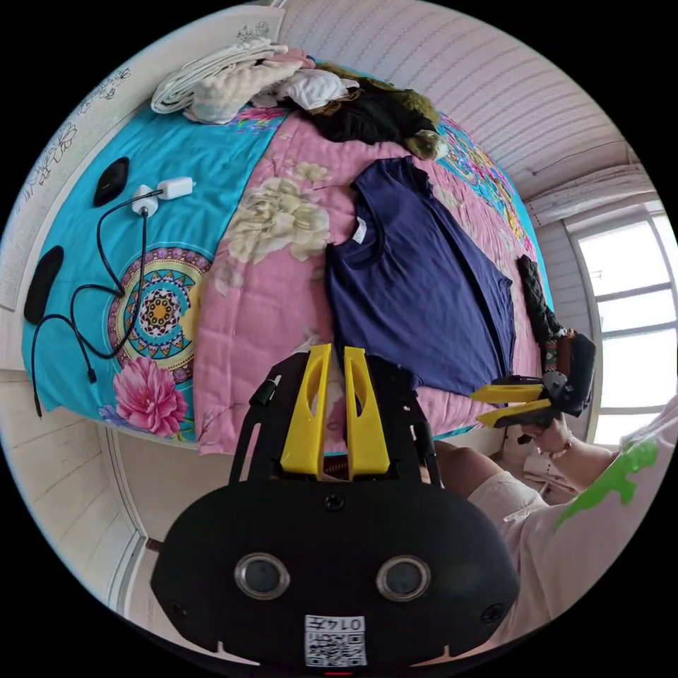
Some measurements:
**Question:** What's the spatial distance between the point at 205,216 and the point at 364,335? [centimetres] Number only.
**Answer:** 32.0

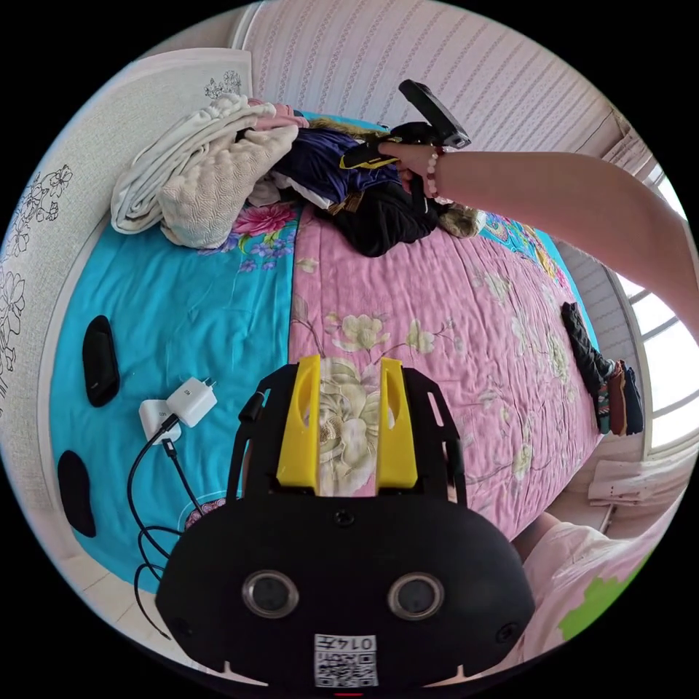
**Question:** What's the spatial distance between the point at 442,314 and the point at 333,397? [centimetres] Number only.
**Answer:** 25.4

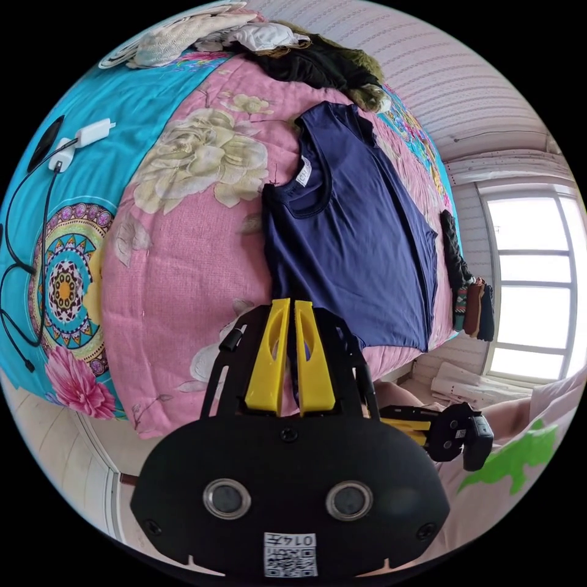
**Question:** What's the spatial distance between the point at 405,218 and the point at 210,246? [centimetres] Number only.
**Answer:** 46.6

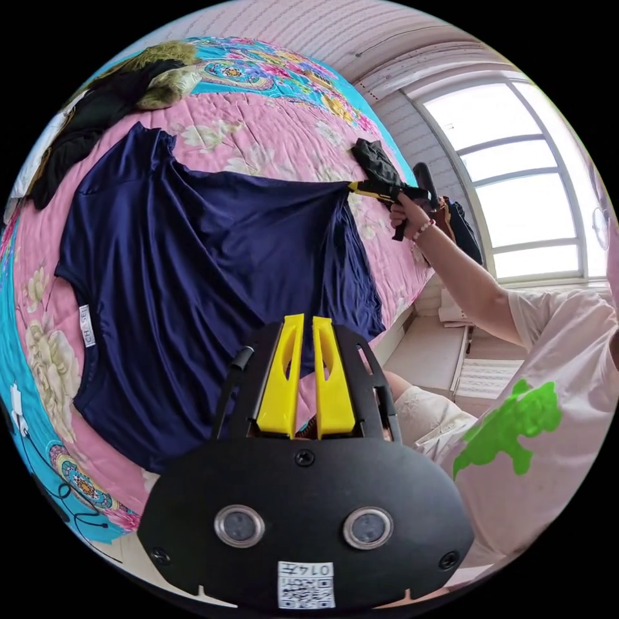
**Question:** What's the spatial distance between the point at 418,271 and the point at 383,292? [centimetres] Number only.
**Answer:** 38.1

